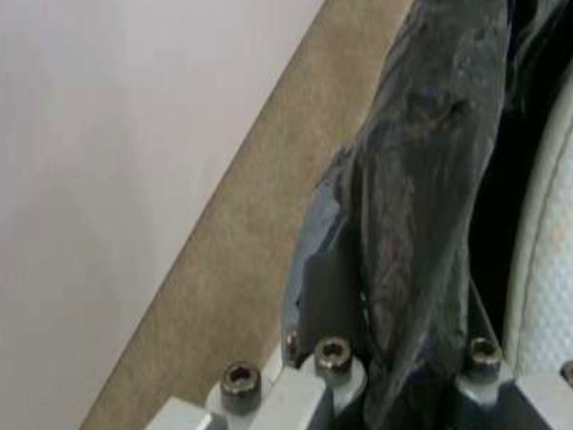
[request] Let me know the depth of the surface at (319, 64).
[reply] around 32 inches
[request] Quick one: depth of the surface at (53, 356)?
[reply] around 18 inches
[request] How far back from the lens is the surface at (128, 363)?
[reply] around 22 inches
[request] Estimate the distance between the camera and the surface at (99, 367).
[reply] around 21 inches
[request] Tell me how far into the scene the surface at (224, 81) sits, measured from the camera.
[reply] around 23 inches
